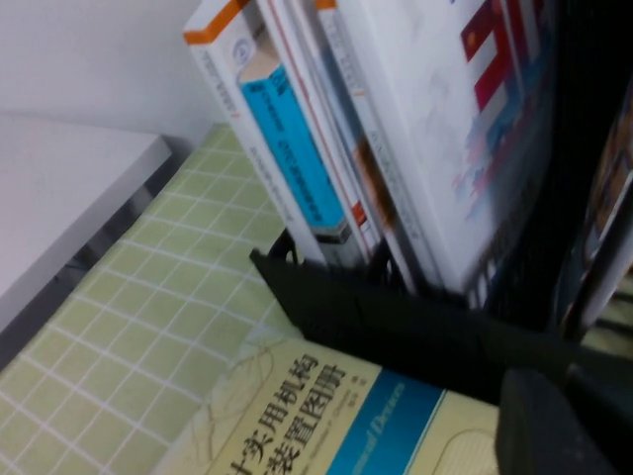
Query: Find the distance between the spot at <278, 438> and the camera.
Result: approx. 38.4 cm
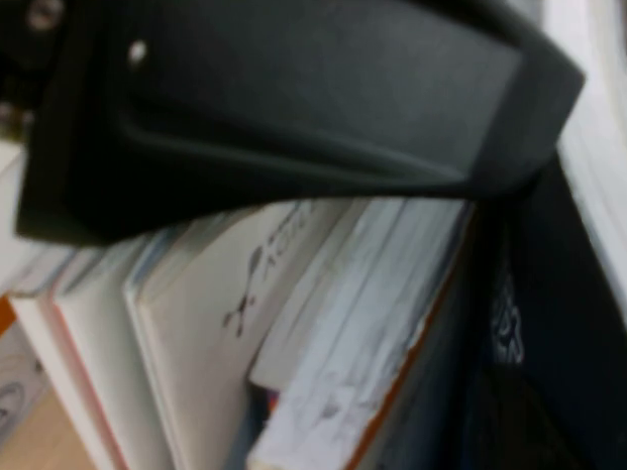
Query: Find the distance between the spot at <9, 381> and the camera.
Result: approx. 13.9 cm
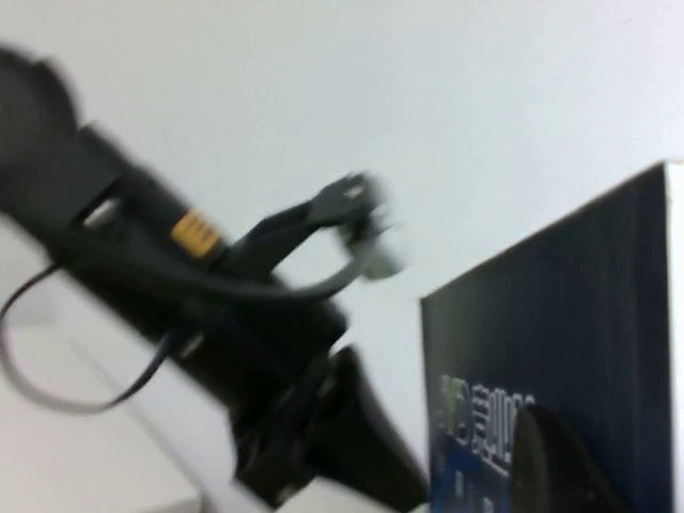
Query: Find the distance between the spot at <669, 126> and the camera.
Result: approx. 62.4 cm
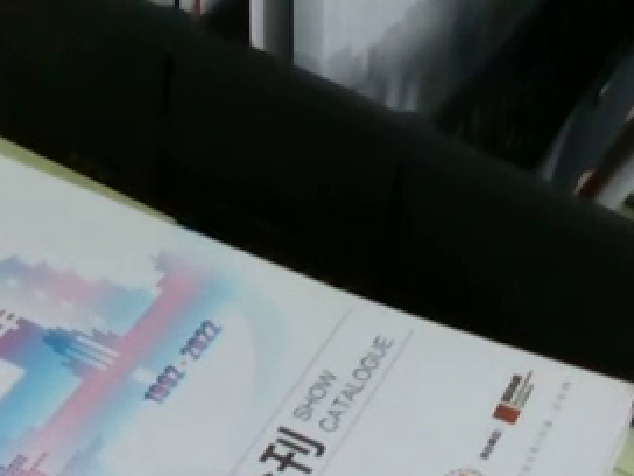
Query: Find the distance between the spot at <376, 178> and the camera.
Result: approx. 40.5 cm
